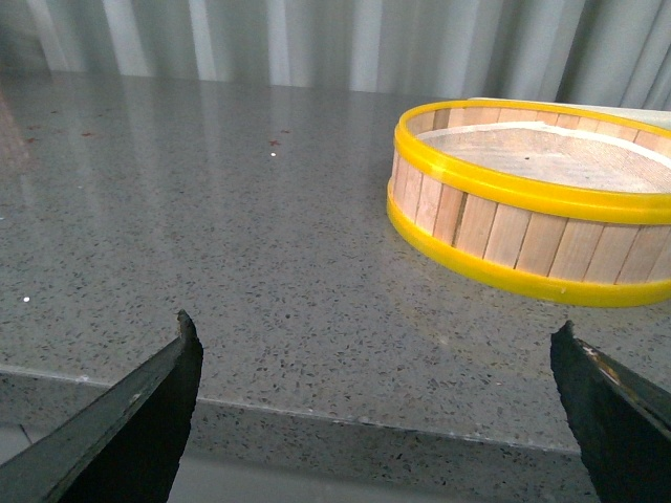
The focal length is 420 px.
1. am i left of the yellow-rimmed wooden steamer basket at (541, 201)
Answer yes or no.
yes
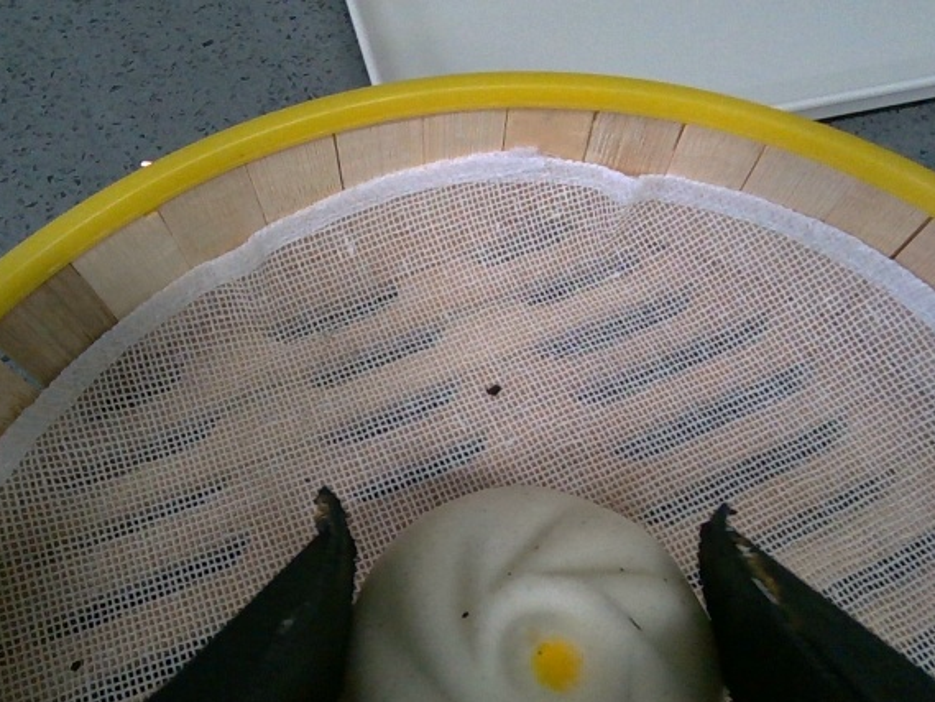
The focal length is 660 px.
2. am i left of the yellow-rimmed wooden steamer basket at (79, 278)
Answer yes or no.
no
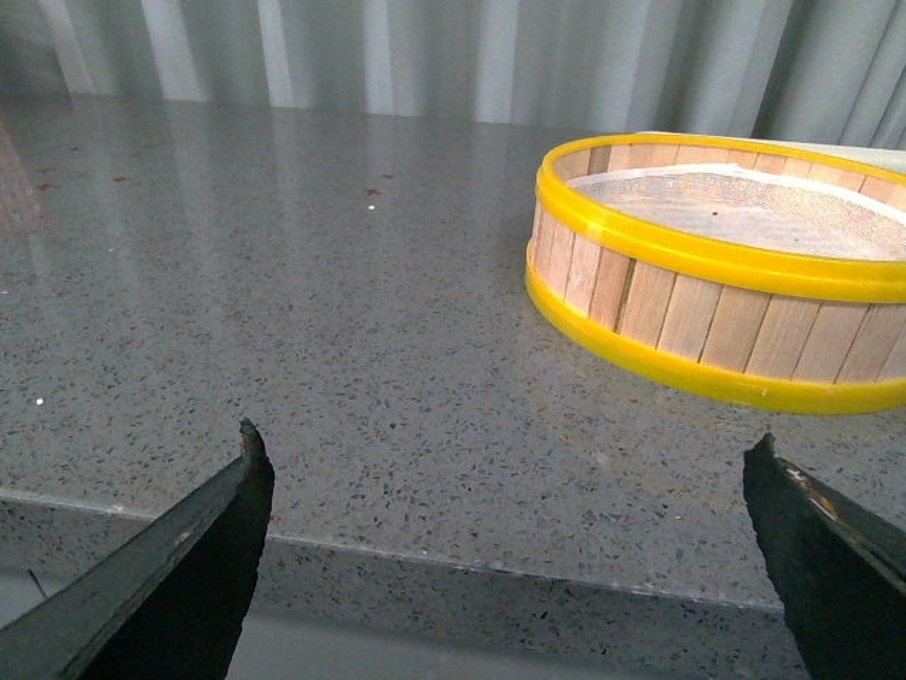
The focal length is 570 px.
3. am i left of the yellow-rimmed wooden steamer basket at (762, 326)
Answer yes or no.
yes
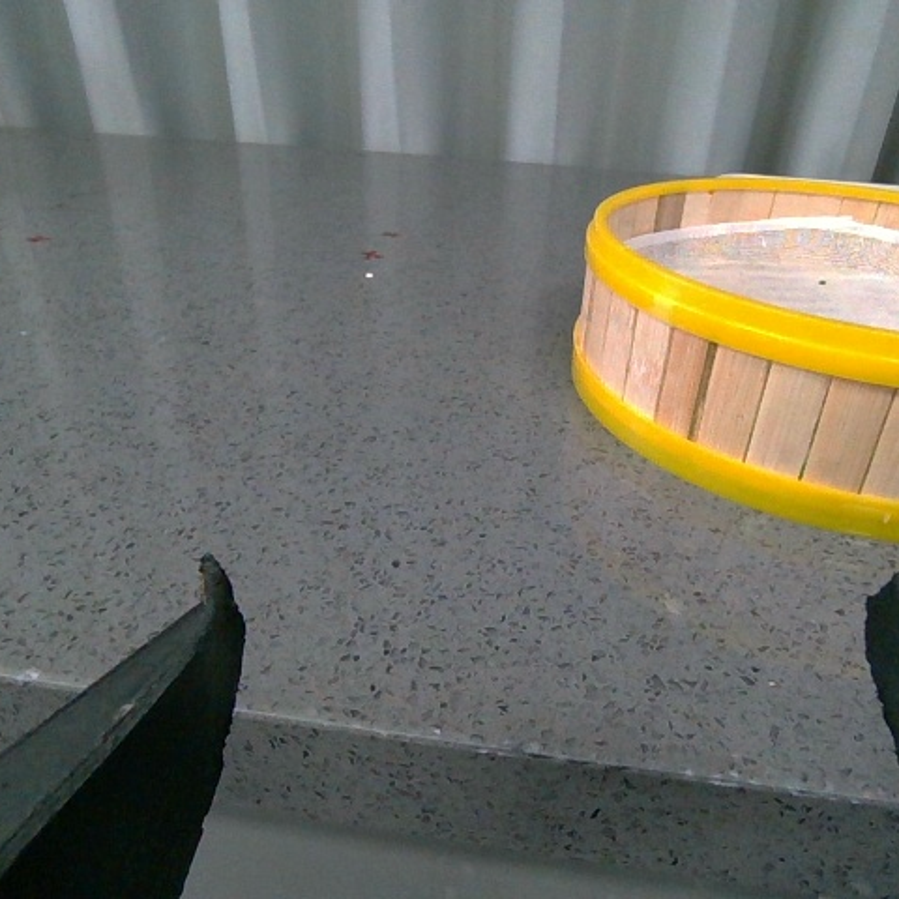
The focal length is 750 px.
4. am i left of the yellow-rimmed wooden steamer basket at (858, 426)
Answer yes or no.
yes
